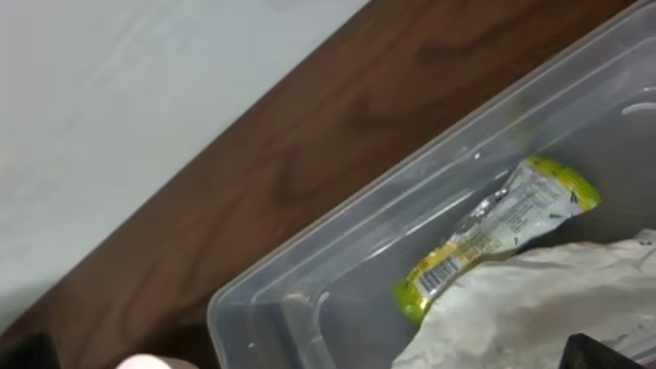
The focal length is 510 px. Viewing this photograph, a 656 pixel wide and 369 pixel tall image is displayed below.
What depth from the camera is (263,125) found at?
459mm

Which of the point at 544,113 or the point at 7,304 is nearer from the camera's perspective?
the point at 544,113

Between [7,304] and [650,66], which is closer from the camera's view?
[650,66]

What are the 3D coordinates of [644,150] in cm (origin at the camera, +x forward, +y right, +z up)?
(30.6, 18.5, 2.0)

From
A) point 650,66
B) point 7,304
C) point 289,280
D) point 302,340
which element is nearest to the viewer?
point 650,66

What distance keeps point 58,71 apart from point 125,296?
0.894 ft

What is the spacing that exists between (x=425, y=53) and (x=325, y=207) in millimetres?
141

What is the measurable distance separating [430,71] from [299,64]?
121 millimetres

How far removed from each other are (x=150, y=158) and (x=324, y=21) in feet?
0.664

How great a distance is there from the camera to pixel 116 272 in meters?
0.538

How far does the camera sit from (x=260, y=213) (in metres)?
0.448

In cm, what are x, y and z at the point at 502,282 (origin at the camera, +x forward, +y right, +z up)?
(30.2, 10.2, -5.7)

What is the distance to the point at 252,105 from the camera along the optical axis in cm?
46.7

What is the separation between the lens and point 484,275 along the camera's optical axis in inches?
11.99

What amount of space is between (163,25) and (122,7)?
0.033 m

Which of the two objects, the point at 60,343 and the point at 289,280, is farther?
the point at 60,343

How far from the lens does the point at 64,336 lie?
57.1 cm

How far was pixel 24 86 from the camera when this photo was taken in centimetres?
33.6

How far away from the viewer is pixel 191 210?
1.613 feet

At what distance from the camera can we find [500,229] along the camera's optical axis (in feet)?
1.035

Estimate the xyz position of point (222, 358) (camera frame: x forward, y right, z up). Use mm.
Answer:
(323, -69, -113)

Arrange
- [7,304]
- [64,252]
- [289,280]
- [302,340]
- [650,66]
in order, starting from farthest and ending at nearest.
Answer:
[7,304] → [64,252] → [302,340] → [289,280] → [650,66]

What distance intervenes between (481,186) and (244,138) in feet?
0.733
